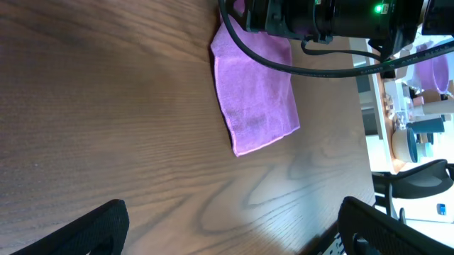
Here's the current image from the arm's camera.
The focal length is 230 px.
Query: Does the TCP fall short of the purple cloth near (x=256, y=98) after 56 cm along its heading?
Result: No
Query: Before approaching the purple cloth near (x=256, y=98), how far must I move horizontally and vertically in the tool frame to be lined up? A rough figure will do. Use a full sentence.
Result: It's 5 cm to the right and 6 cm down in the gripper's frame.
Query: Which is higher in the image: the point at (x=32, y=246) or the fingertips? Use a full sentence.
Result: In the image, the fingertips appear higher than the point at (x=32, y=246).
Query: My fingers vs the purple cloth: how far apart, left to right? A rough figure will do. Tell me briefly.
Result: Roughly 5 cm to the right for the purple cloth.
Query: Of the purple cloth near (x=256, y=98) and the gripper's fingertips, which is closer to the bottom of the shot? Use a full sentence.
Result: The gripper's fingertips are nearer the bottom of the shot than the purple cloth near (x=256, y=98).
